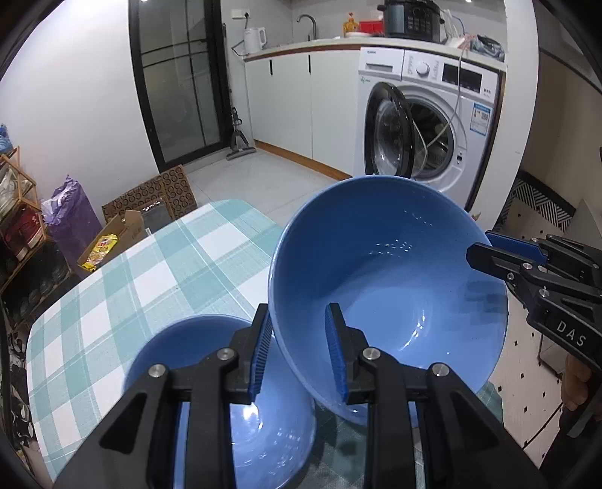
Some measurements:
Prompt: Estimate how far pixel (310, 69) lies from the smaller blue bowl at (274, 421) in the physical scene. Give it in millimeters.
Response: 1508

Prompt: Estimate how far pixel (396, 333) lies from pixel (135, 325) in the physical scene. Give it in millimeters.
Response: 359

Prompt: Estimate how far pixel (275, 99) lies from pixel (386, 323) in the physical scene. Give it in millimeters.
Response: 1711

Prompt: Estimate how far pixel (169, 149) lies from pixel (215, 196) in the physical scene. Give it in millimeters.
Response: 671

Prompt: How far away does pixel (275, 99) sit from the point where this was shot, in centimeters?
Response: 141.7

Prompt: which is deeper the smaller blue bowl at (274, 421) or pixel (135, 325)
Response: pixel (135, 325)

